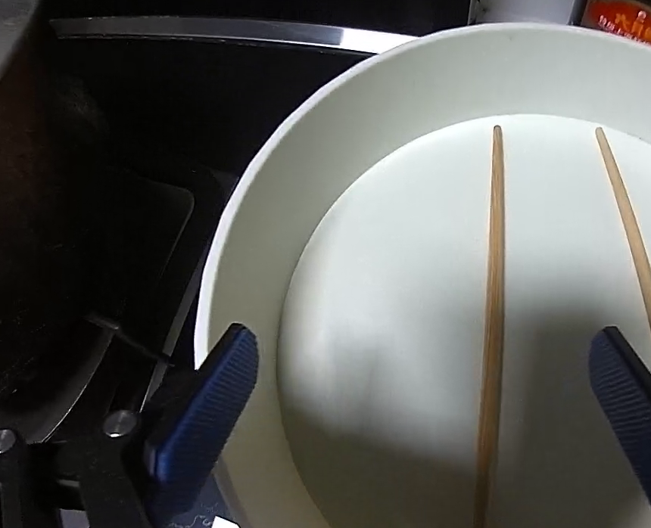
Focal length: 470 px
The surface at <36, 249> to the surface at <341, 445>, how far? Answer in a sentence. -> The distance separating the surface at <36, 249> and the surface at <341, 445> is roughly 5.3 inches.
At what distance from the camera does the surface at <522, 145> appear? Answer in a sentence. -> Judging by eye, the surface at <522, 145> is 8.9 inches from the camera.
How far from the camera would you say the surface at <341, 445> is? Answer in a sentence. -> In this image, the depth of the surface at <341, 445> is roughly 7.0 inches.
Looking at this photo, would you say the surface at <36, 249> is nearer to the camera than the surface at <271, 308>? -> Yep.
